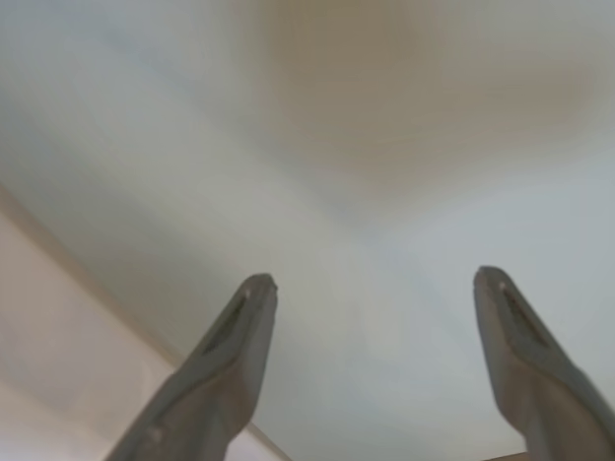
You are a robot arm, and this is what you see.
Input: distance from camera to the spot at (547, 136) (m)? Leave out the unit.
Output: 0.177
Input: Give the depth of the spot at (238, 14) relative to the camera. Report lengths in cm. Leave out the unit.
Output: 15.8
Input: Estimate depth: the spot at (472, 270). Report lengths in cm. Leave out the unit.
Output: 22.4
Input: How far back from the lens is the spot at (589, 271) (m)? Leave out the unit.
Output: 0.222
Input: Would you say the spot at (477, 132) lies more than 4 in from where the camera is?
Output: Yes.
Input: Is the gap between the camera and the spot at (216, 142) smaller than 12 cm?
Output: No.
